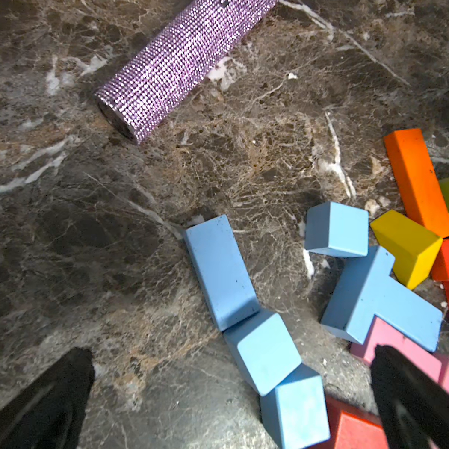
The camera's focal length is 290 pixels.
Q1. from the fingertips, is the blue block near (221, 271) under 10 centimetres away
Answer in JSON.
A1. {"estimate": true}

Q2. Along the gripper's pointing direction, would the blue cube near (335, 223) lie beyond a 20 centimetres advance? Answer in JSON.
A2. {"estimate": false}

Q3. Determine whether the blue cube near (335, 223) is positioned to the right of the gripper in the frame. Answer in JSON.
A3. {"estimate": true}

